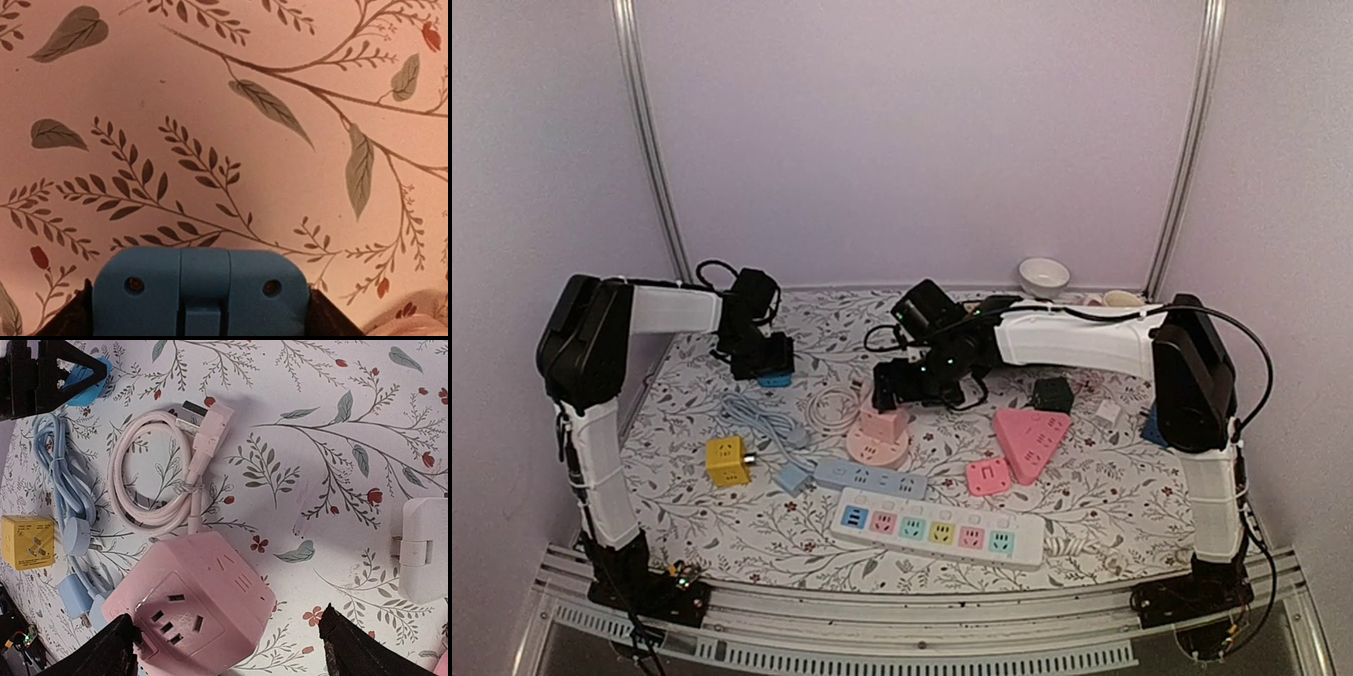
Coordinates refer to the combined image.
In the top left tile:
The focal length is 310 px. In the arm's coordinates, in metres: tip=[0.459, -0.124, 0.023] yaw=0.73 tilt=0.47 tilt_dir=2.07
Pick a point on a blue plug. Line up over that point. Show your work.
Blue plug: at (199, 310)
Where the gripper would land: (199, 307)
Offset right in the image ≈ -0.001 m
Offset up in the image ≈ 0.003 m
Image right, in the arm's axes = (cos(yaw), sin(yaw)) = (cos(0.73), sin(0.73)) = (0.745, 0.667)
Image up, in the arm's axes = (-sin(yaw), cos(yaw)) = (-0.667, 0.745)
Move = offset right · image right + offset up · image up = -0.001 · (0.745, 0.667) + 0.003 · (-0.667, 0.745) = (-0.003, 0.002) m
Goal = tip + move = (0.459, -0.124) + (-0.003, 0.002) = (0.456, -0.122) m
Distance to move = √((-0.003)² + 0.002²) = 0.004 m
Lined up already (within 0.02 m)? 0.004 < 0.02, so yes
